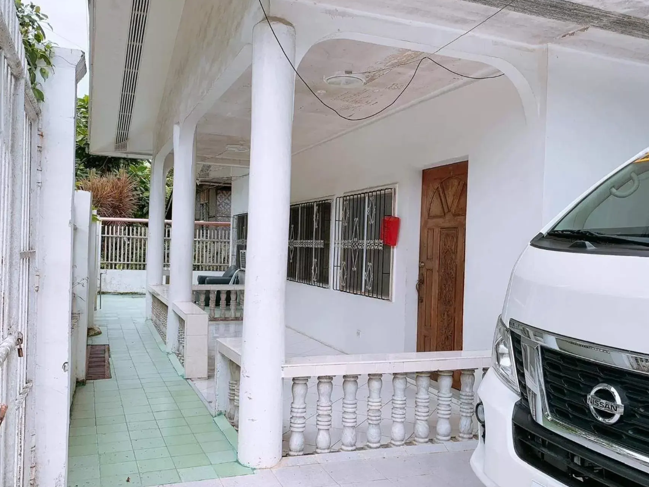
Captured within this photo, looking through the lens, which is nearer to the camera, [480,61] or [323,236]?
[480,61]

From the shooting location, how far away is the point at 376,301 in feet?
21.4

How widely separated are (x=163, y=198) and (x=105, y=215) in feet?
26.9

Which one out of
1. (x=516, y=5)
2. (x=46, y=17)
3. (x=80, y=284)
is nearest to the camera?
(x=46, y=17)

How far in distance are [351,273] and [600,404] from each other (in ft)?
17.5

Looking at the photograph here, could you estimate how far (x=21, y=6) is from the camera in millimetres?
2500

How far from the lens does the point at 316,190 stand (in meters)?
8.49

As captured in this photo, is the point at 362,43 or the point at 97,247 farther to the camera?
the point at 97,247

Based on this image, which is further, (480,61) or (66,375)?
(480,61)

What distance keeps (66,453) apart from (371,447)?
6.42 feet

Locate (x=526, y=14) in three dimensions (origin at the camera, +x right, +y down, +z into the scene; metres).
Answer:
(1.31, -1.48, 3.63)

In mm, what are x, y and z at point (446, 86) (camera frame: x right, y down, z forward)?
(1176, -1508, 5378)

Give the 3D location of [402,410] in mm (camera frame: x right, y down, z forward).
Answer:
(537, 1152, 3820)

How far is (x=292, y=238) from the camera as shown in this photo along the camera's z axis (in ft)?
31.0

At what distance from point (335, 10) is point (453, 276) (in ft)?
9.24

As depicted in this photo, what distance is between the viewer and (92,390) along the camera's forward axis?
5.36 metres

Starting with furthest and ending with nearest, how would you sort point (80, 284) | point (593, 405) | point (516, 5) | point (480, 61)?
point (80, 284), point (480, 61), point (516, 5), point (593, 405)

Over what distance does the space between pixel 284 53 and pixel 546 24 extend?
1.80 meters

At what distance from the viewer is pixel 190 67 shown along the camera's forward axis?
21.0 ft

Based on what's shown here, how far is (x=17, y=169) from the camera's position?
6.97 feet

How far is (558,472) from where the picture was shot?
6.77 feet

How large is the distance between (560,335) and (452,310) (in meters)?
3.40

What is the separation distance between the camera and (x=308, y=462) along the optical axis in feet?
11.7
